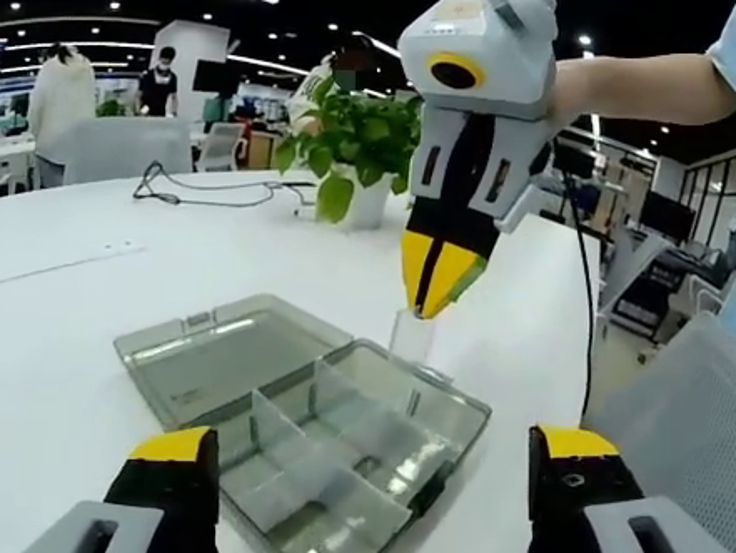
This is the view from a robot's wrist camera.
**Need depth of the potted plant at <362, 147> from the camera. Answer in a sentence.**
The potted plant at <362, 147> has a depth from the camera of 63.2 centimeters.

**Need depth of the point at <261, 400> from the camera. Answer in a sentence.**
The point at <261, 400> has a depth from the camera of 18.4 centimeters.

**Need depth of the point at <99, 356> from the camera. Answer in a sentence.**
The point at <99, 356> has a depth from the camera of 23.5 centimeters.

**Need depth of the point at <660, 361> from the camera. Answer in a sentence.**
The point at <660, 361> has a depth from the camera of 22.8 centimeters.

